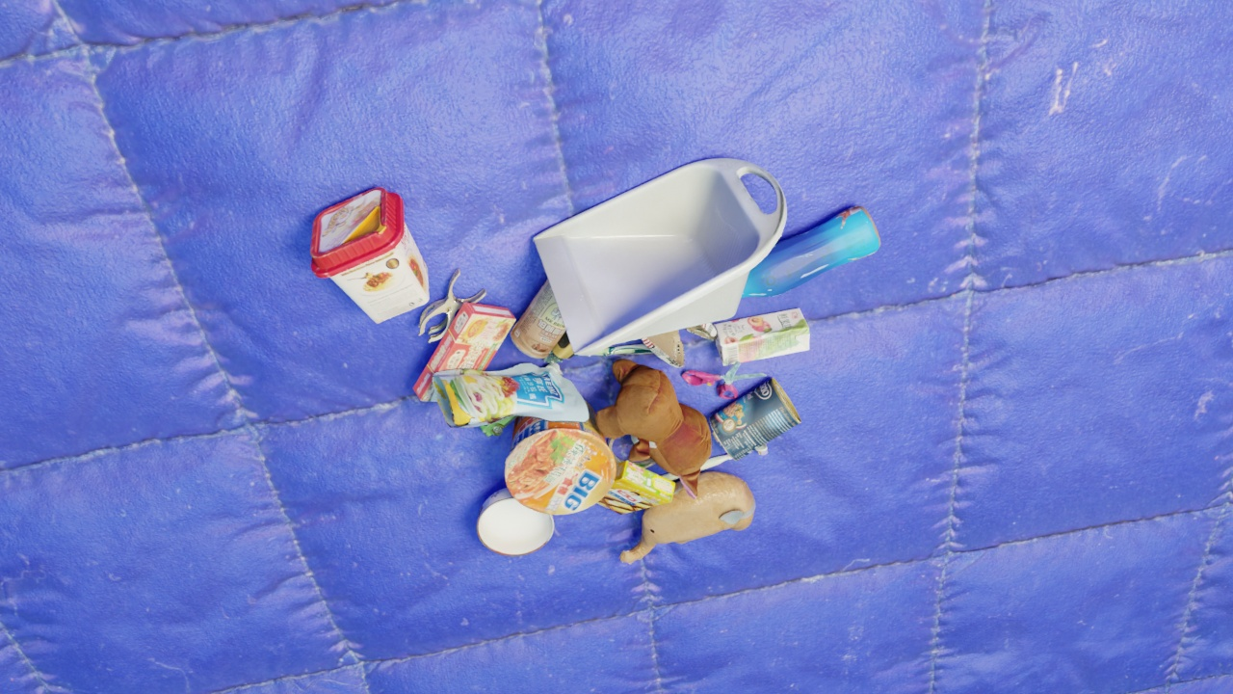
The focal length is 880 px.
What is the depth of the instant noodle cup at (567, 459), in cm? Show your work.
Opposite edges: (504, 467), (617, 466)
True size ≈ 15.7 cm
Size in the image = √((617 - 504)² + (467 - 466)²) = 113 px
Depth = focal length · true size / size in the image = 880 · 15.7 / 113 = 122.3 cm
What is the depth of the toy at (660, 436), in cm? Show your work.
Opposite edges: (596, 411), (699, 474)
True size ≈ 16.6 cm
Size in the image = √((699 - 596)² + (474 - 411)²) = 121 px
Depth = focal length · true size / size in the image = 880 · 16.6 / 121 = 120.7 cm
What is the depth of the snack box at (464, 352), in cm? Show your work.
Opposite edges: (489, 304), (427, 401)
True size ≈ 15.1 cm
Size in the image = √((489 - 427)² + (401 - 304)²) = 115 px
Depth = focal length · true size / size in the image = 880 · 15.1 / 115 = 115.5 cm
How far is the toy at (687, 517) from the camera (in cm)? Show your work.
Opposite edges: (619, 556), (754, 515)
True size ≈ 21.3 cm
Size in the image = √((754 - 619)² + (556 - 515)²) = 141 px
Depth = focal length · true size / size in the image = 880 · 21.3 / 141 = 132.9 cm
